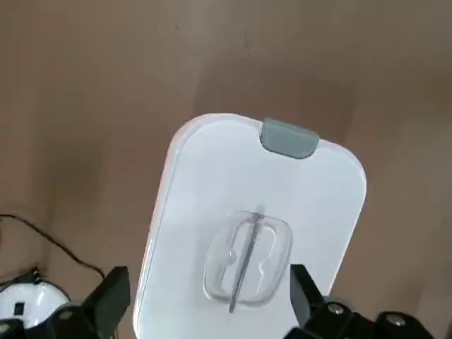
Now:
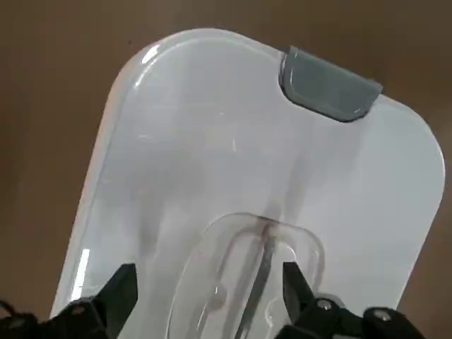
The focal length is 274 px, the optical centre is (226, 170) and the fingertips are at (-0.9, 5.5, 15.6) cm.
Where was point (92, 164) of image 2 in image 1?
[160, 194]
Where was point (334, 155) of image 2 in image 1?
[295, 178]
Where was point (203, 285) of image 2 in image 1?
[223, 251]
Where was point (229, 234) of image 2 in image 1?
[236, 222]
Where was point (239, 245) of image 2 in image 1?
[242, 228]
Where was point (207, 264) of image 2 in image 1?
[225, 239]
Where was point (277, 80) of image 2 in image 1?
[259, 139]
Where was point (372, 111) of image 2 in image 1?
[316, 151]
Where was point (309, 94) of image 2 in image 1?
[277, 146]
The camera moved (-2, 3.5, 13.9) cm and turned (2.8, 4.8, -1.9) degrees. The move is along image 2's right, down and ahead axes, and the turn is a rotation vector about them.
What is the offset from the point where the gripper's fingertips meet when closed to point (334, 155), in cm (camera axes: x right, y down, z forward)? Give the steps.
Match in image 1: (295, 178)
Lens distortion: small
Corrected for the turn = (295, 178) rotated by (-2.8, -4.8, 1.9) degrees = (271, 193)
Shift in x = 271 - 334 = -63 px
Pixels from centre = 271 - 226 = 45 px
Depth = (focal length * move right - pixels from centre * move ahead) / shift = (274 * (-2) - 45 * 13.9) / (-63) = (-548 - 625.5) / (-63) = -1173.5 / (-63) = 18.6 cm
Right of the camera = (x - centre x) * depth / focal length = (334 - 226) * 18.6 / 274 = 7.3 cm
Down from the camera = (y - centre y) * depth / focal length = (155 - 170) * 18.6 / 274 = -1.0 cm
From the fingertips = (right, down, depth) - fingertips = (7.3, -1.0, 18.6) - (-0.9, 5.5, 15.6) = (8.2, -6.5, 3.0) cm
Between the fingers? no
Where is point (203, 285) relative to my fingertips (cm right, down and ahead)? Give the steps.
Match in image 1: (223, 251)
Lens distortion: small, but the point shifts too little to triangulate reliably
Depth ~ 18.0 cm
Right of the camera = (x - centre x) * depth / focal length = (203 - 226) * 18.0 / 274 = -1.5 cm
Down from the camera = (y - centre y) * depth / focal length = (285 - 170) * 18.0 / 274 = 7.6 cm
From the fingertips = (right, down, depth) - fingertips = (-1.5, 7.6, 18.0) - (-0.9, 5.5, 15.6) = (-0.6, 2.1, 2.4) cm
Between the fingers? no
